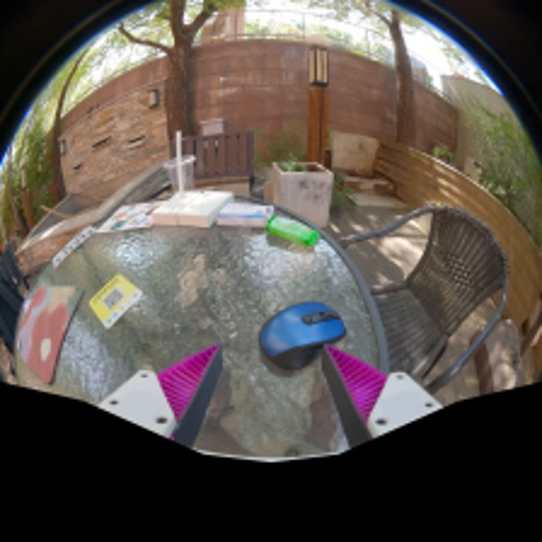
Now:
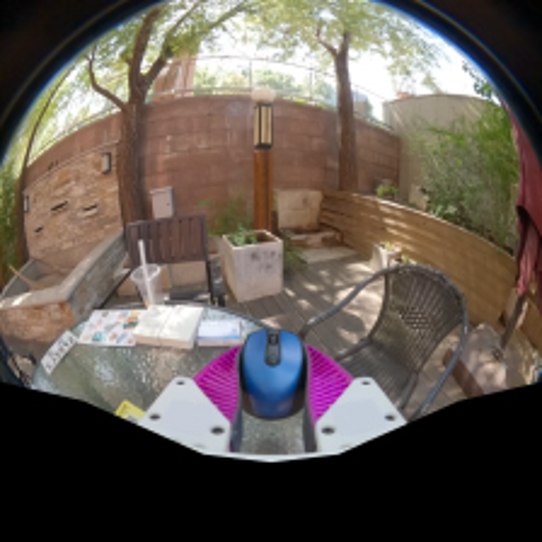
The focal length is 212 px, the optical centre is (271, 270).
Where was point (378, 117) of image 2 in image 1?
[436, 85]
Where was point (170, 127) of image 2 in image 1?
[222, 65]
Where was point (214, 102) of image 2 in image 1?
[268, 45]
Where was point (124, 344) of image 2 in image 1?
[140, 226]
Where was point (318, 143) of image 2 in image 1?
[377, 94]
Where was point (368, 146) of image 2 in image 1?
[427, 109]
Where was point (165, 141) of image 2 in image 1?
[217, 77]
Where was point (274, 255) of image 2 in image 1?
[323, 186]
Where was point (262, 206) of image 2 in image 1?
[316, 140]
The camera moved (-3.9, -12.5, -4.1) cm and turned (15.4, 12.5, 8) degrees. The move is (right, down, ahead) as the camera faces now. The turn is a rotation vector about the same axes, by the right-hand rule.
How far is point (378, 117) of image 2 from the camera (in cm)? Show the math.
Same point in image 1: (436, 85)
Lens distortion: too large to triangulate
Depth by eye ≈ 337.9 cm
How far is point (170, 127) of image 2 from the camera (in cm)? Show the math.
Same point in image 1: (222, 65)
Lens distortion: too large to triangulate
Depth by eye ≈ 233.2 cm
